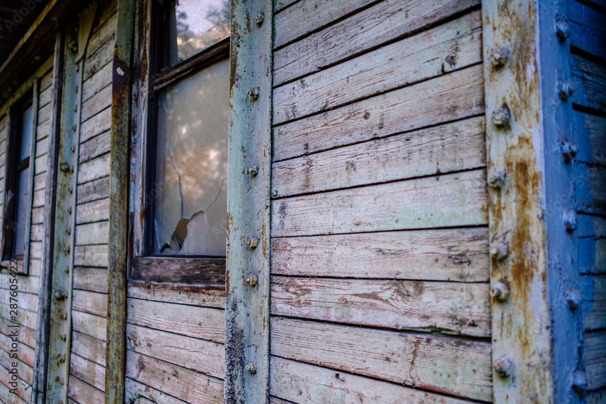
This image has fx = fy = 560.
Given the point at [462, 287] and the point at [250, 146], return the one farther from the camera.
The point at [250, 146] lies farther out.
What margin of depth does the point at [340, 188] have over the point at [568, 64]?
Something like 0.26 m.
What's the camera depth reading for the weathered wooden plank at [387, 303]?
Depth: 1.56 m.
